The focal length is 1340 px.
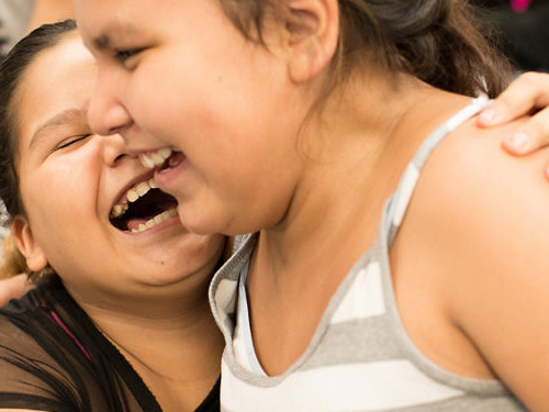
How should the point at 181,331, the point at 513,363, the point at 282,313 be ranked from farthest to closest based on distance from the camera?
the point at 181,331, the point at 282,313, the point at 513,363

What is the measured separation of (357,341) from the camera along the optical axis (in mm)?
905

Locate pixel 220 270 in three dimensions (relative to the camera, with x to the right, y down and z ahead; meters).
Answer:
(-0.05, 0.05, 1.12)

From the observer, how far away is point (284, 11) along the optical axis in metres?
0.89

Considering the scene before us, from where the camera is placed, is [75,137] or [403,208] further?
[75,137]

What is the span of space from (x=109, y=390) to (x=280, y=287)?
0.19 meters

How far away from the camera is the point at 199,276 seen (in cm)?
115

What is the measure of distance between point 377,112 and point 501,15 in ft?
4.40

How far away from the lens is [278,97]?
35.8 inches

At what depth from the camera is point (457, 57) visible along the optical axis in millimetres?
1069

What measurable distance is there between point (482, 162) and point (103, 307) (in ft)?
1.47

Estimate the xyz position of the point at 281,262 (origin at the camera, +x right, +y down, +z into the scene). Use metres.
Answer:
(0.01, 0.04, 1.04)

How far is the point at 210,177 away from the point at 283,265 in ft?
0.47

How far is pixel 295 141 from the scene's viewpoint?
94 centimetres

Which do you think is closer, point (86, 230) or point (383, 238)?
point (383, 238)

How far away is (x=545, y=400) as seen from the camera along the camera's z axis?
2.71ft

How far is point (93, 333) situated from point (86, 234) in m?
0.09

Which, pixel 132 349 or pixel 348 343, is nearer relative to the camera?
pixel 348 343

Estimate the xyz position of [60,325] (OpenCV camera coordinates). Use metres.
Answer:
(-0.18, 0.10, 1.15)

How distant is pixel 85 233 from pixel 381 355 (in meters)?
0.33

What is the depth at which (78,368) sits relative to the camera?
111 cm

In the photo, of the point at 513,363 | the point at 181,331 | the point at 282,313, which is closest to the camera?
the point at 513,363

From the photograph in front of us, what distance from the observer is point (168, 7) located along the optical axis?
88cm
